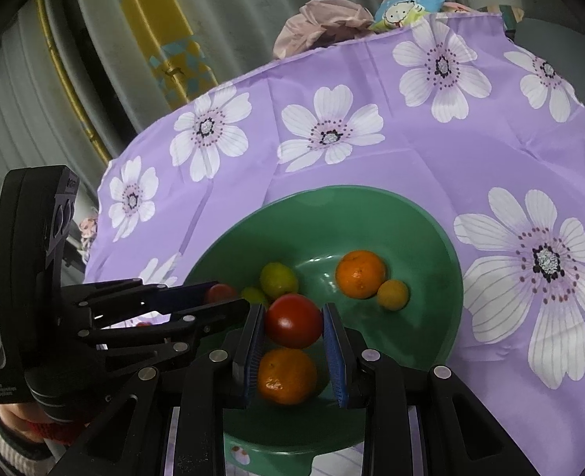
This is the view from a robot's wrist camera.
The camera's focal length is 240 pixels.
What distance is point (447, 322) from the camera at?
Around 104 millimetres
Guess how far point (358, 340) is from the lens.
Around 88 millimetres
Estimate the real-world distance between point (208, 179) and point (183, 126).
Around 173 millimetres
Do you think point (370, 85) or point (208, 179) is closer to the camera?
Point (370, 85)
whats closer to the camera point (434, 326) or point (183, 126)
Point (434, 326)
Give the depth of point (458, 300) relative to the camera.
Around 94 millimetres
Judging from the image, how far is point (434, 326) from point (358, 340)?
Around 89 millimetres
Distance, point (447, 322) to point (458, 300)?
Around 18 millimetres
